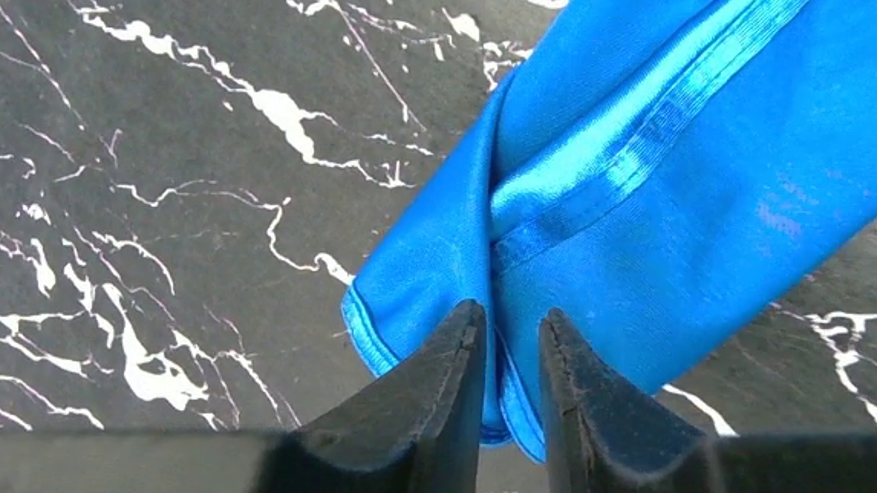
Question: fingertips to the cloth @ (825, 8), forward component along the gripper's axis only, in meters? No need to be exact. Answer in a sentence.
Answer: In the gripper's forward direction, the gap from the tips to the cloth @ (825, 8) measures 0.05m.

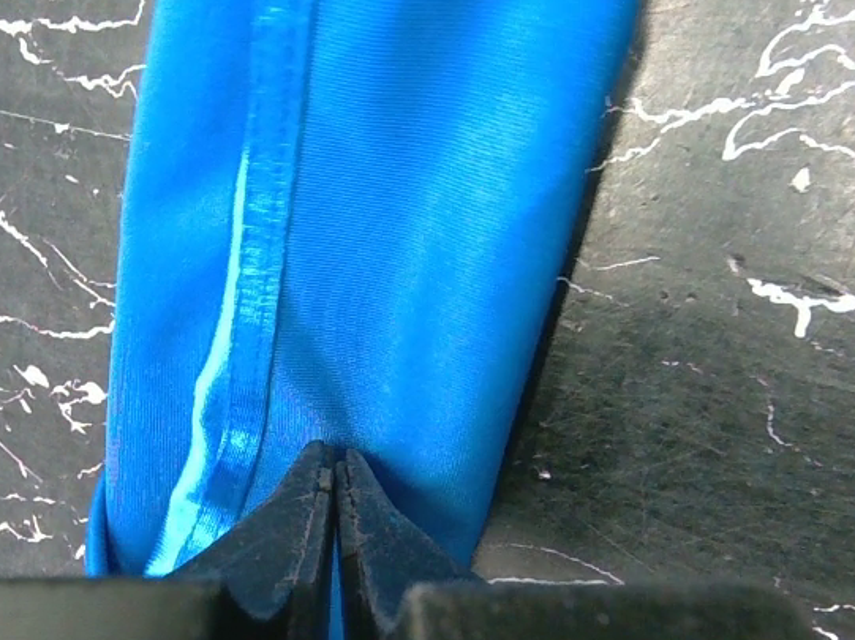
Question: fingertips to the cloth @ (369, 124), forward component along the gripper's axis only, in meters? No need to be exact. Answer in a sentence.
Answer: In the gripper's forward direction, the gap from the tips to the cloth @ (369, 124) measures 0.03m.

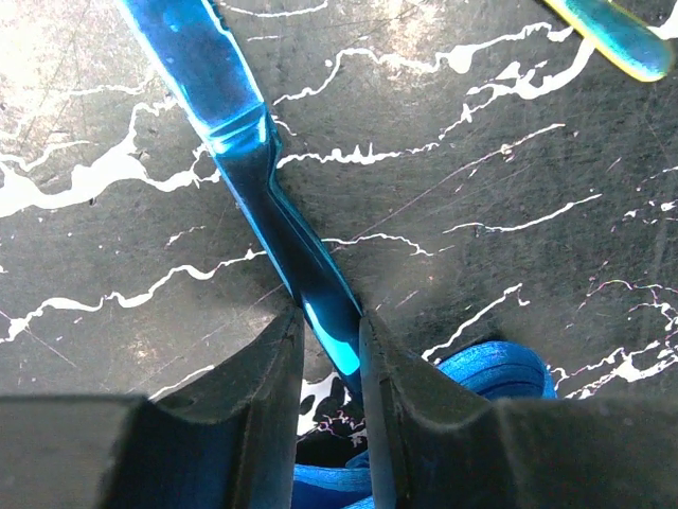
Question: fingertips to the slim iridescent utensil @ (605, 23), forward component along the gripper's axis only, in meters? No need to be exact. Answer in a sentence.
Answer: In the gripper's forward direction, the gap from the tips to the slim iridescent utensil @ (605, 23) measures 0.05m.

